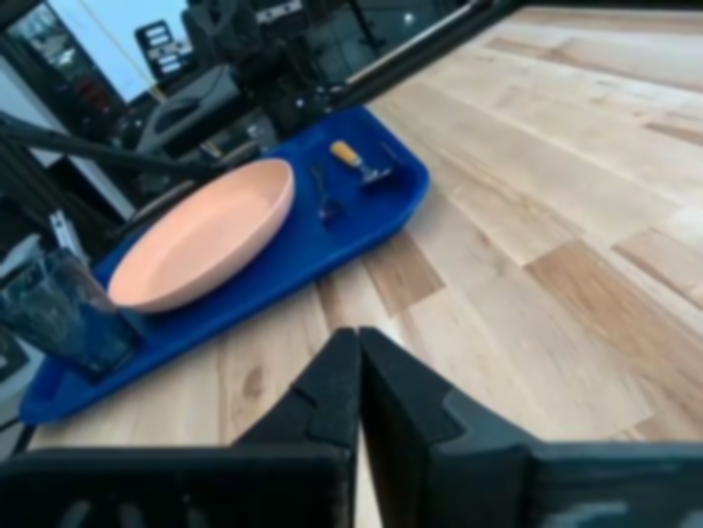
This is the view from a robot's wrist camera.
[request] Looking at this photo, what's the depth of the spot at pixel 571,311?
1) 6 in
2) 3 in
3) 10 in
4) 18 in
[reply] 3
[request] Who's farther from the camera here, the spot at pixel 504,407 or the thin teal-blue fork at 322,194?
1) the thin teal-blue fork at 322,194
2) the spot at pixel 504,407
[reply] 1
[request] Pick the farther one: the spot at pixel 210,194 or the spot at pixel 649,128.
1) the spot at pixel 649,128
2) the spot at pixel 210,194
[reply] 2
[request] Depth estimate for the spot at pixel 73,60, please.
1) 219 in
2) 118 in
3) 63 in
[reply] 2
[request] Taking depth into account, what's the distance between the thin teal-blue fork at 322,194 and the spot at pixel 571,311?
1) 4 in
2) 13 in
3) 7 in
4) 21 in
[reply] 2
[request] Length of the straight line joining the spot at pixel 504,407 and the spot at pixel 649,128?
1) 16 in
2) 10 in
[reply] 2
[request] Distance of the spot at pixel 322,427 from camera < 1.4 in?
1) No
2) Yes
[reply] 1
